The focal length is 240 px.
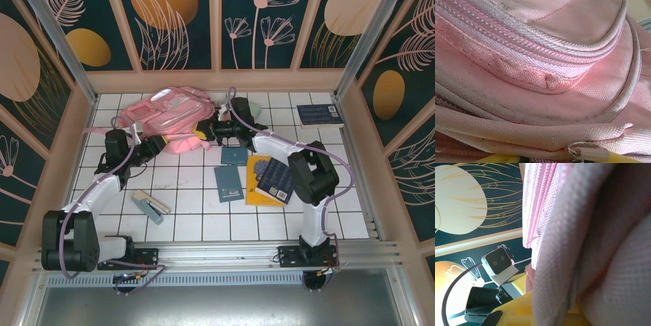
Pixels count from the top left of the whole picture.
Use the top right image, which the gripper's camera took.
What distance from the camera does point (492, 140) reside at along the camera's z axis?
0.085m

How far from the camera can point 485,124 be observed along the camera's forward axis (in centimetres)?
8.2

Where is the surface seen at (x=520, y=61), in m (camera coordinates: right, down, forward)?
(-0.009, -0.008, 0.096)

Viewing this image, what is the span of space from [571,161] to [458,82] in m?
0.051

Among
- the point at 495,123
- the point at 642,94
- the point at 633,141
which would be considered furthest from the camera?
the point at 642,94

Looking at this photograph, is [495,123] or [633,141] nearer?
[495,123]

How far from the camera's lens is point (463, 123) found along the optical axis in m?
0.081

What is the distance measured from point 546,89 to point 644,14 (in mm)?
832

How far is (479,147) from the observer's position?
0.281 ft

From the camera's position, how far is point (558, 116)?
4.01 inches

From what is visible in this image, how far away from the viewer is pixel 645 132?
111mm

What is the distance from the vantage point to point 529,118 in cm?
9.4

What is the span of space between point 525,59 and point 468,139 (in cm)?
3.7

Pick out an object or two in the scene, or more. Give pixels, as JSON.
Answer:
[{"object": "student bag", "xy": [542, 29]}]

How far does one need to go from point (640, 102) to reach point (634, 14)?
754mm

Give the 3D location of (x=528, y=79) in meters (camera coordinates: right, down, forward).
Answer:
(-0.006, -0.001, 0.100)

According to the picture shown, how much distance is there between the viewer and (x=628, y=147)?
0.102m
